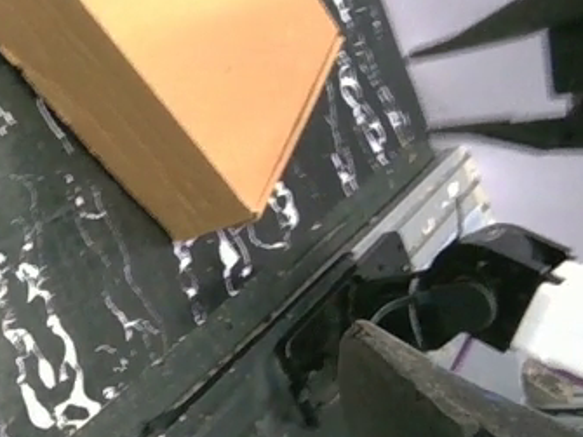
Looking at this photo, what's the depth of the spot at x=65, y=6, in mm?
353 millimeters
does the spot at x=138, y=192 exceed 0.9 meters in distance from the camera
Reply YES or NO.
NO
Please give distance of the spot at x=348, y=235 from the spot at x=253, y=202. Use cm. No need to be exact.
21 centimeters
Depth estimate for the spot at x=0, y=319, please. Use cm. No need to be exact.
35 centimeters
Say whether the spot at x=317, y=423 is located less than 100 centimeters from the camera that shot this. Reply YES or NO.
YES
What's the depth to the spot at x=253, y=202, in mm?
426 millimeters
